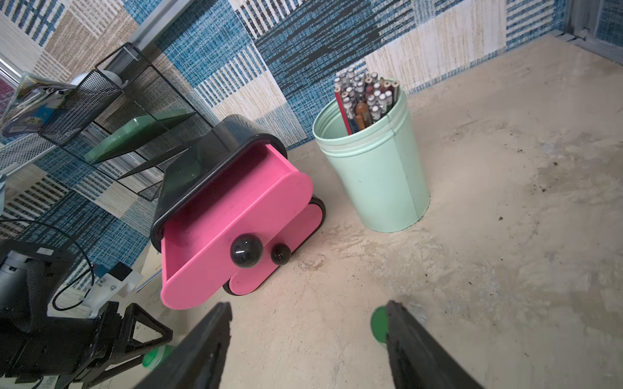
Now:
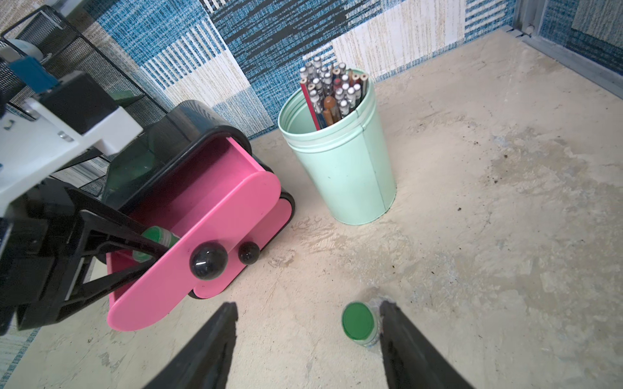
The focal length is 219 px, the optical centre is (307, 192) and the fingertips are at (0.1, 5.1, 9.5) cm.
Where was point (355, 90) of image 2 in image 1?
[386, 96]
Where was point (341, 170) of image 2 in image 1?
[372, 174]
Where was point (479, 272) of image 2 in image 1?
[525, 286]
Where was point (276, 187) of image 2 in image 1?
[309, 187]
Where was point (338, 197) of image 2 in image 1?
[368, 203]
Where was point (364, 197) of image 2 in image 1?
[395, 203]
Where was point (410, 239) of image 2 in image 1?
[445, 247]
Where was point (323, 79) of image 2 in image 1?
[355, 88]
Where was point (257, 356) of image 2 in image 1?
[285, 354]
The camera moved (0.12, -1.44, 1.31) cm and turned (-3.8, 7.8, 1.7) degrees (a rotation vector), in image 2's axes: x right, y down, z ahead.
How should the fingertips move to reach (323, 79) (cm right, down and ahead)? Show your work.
Same point in image 1: (355, 88)
Lens distortion: small
Without the rotation = (355, 88) rotated by (3.8, -7.8, -1.7) degrees = (322, 71)
Shift in y = 71 − 79 = -8 px, too small to triangulate
Estimated depth ≈ 19.4 cm
Right of the camera ≈ 1.3 cm
Down from the camera ≈ -9.4 cm
Offset = (right, down, depth) − fingertips = (1.3, -9.4, 19.4) − (0.1, 5.1, 9.5) = (1.2, -14.5, 9.9) cm
Would closing now pinch that exact spot? no
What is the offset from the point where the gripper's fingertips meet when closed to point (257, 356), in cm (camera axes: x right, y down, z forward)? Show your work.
Same point in image 1: (285, 354)
Lens distortion: small
Without the rotation = (285, 354) rotated by (3.8, -7.8, -1.7) degrees = (261, 337)
Shift in y = 337 − 356 = -19 px
Pixels from centre = 337 − 192 = 145 px
Depth = (focal length × move down − pixels from centre × move ahead) ÷ shift = (219 × (-1.44) − 145 × 1.31) ÷ (-19) = (-315.36 − 189.95) ÷ (-19) = -505.31 ÷ (-19) = 26.6 cm
Right of the camera ≈ -6.2 cm
Down from the camera ≈ 18.6 cm
Offset = (right, down, depth) − fingertips = (-6.2, 18.6, 26.6) − (0.1, 5.1, 9.5) = (-6.3, 13.5, 17.1) cm
Would closing now pinch that exact spot? no
